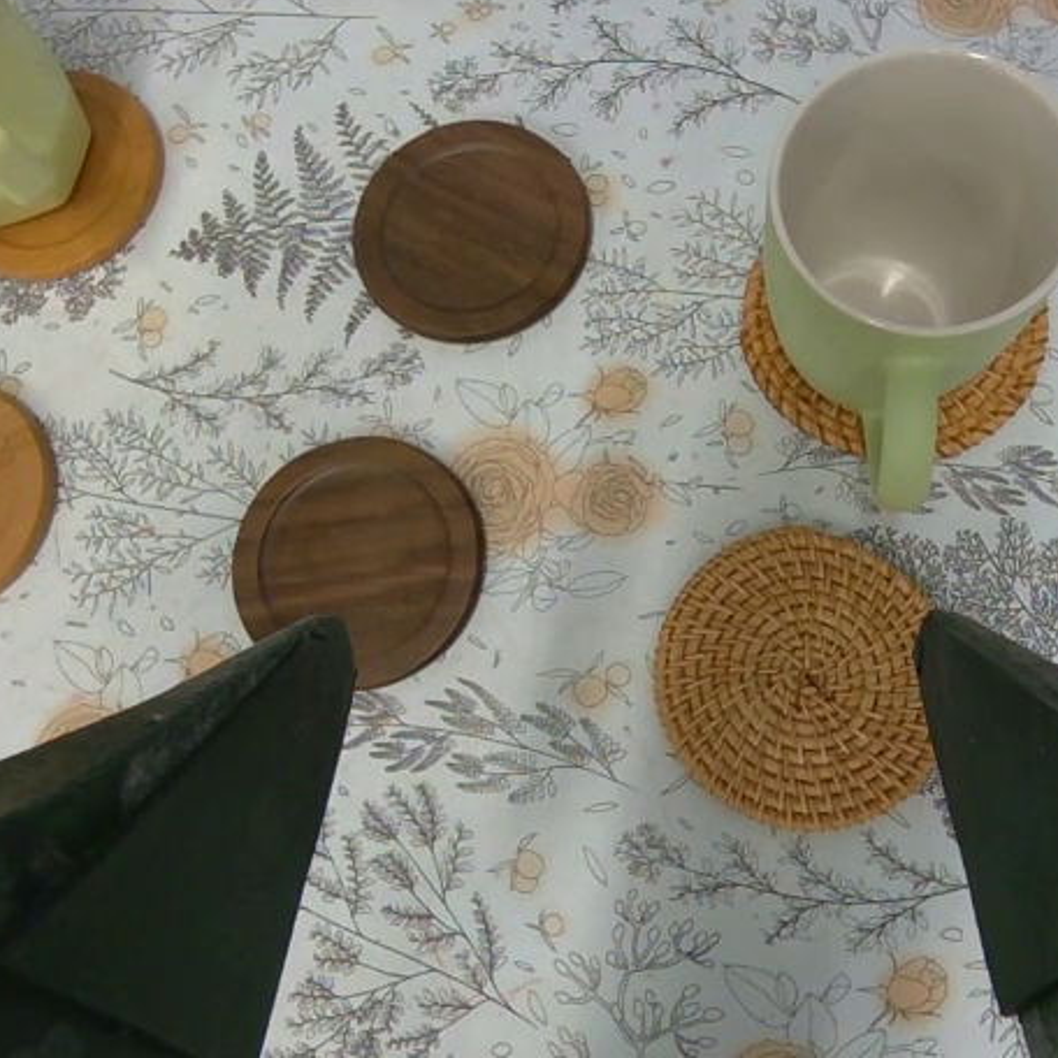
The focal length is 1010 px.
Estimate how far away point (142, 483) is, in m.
0.370
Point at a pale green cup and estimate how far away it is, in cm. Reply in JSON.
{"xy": [933, 175], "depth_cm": 29.9}
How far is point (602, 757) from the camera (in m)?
0.336
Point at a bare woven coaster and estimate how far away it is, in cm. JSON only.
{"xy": [790, 692], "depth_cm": 33.1}
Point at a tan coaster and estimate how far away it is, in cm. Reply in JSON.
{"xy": [59, 244], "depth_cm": 38.6}
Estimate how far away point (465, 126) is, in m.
0.385
